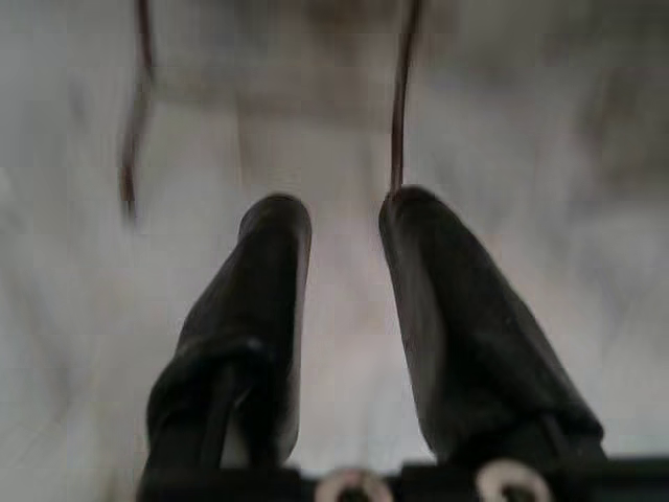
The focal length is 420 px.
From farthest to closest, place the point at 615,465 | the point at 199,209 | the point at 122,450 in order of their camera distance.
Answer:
the point at 199,209 > the point at 122,450 > the point at 615,465

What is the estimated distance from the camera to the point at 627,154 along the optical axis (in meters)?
0.89

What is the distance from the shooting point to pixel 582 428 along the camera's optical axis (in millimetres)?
74

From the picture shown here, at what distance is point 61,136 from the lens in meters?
0.79

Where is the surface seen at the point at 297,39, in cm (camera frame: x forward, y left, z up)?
(90.2, 8.0, 44.4)

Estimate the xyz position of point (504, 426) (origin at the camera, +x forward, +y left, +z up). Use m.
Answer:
(0.079, -0.032, -0.034)

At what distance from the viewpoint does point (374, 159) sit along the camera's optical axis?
817 mm

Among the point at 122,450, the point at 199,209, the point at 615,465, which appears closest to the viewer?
the point at 615,465

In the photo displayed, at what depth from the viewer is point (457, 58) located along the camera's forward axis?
0.93 meters

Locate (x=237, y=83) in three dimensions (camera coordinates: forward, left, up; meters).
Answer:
(0.848, 0.195, 0.328)

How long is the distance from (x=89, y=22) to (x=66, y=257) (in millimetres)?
503

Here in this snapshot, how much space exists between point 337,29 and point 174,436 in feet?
3.22

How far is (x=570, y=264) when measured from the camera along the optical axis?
0.79m

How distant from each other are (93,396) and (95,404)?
1.1 cm

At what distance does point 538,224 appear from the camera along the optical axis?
80.8 centimetres

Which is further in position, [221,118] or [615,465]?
[221,118]

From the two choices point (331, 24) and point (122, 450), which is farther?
point (331, 24)

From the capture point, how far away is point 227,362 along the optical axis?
8.8 cm

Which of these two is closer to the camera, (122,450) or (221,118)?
(122,450)

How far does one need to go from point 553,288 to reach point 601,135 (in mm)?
376

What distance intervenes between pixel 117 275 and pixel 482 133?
0.74 metres

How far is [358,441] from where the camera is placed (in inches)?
25.33

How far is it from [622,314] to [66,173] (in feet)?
3.49
